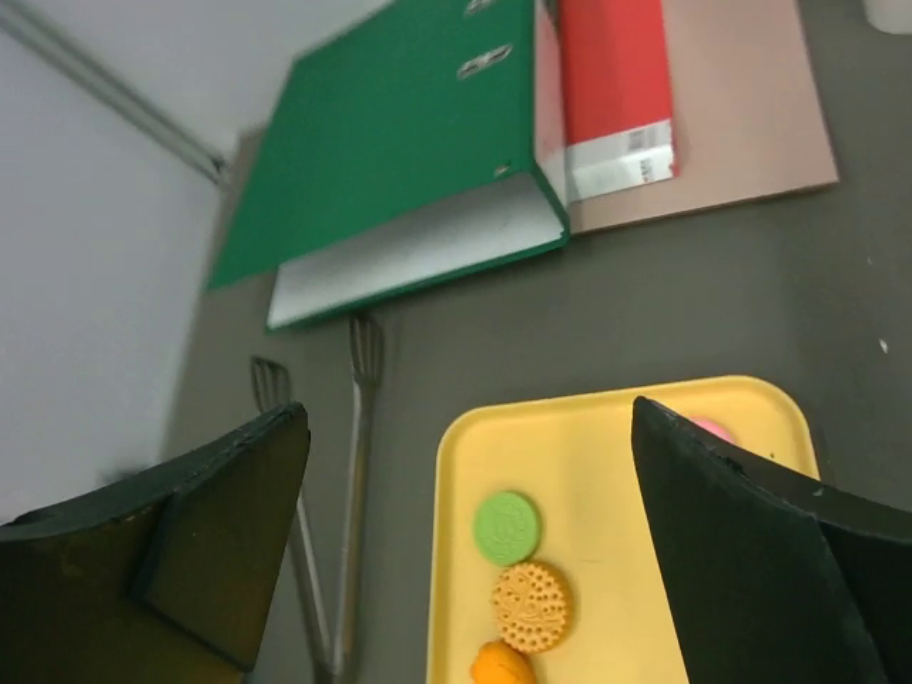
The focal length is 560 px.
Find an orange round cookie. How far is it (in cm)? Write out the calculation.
Position in the image: (533, 599)
Edges: (494, 616), (572, 597)
Apparent size = √((572 − 494)² + (616 − 597)²) = 80 px
Physical size ≈ 4.6 cm
Depth = focal length × physical size / apparent size = 560 × 4.6 / 80 = 32.2 cm
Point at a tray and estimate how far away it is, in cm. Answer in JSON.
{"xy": [559, 452], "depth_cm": 35.0}
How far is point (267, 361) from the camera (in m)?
0.485
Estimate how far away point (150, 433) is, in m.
0.620
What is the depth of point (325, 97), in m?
0.497
